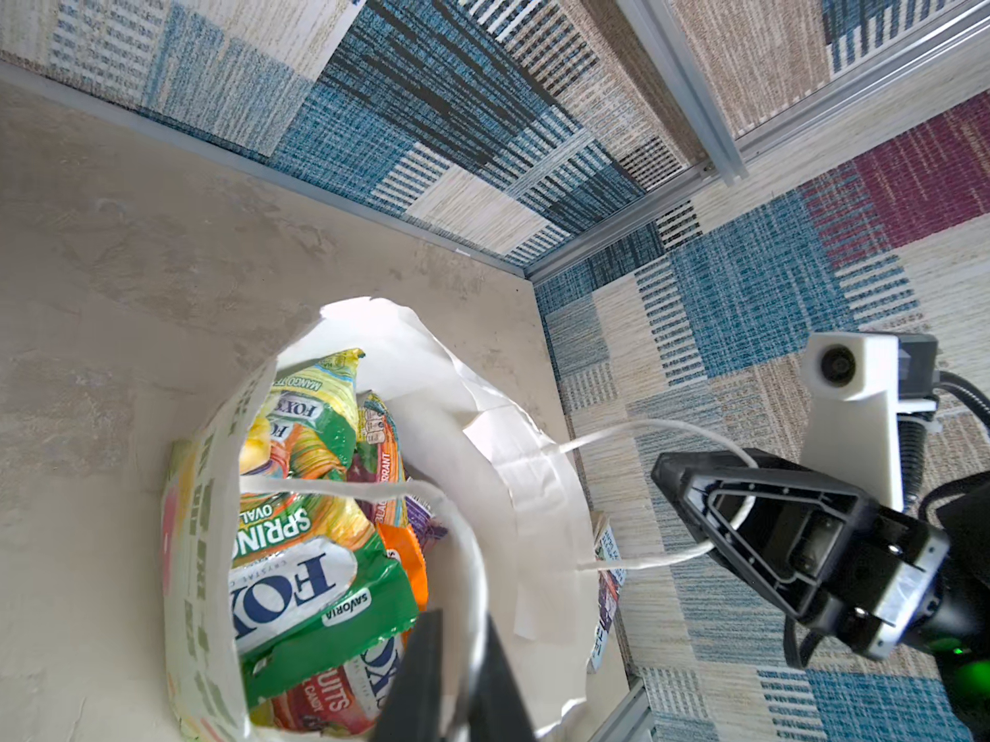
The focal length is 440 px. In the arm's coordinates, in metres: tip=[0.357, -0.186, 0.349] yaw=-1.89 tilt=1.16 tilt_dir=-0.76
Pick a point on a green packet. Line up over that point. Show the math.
Green packet: pixel (371, 613)
Going straight down, the gripper lands at: (109, 647)
Error right in the image ≈ 0.081 m
Error up in the image ≈ 0.014 m
Image right, in the arm's axes = (cos(yaw), sin(yaw)) = (cos(-1.89), sin(-1.89)) = (-0.314, -0.949)
Image up, in the arm's axes = (-sin(yaw), cos(yaw)) = (0.949, -0.314)
Move = error right × image right + error up × image up = 0.081 × (-0.314, -0.949) + 0.014 × (0.949, -0.314) = (-0.012, -0.081) m
Goal = tip + move = (0.357, -0.186) + (-0.012, -0.081) = (0.345, -0.267) m
Distance to move = √((-0.012)² + (-0.081)²) = 0.082 m
Lined up before the move (within 0.02 m)? 0.082 ≥ 0.02, so no
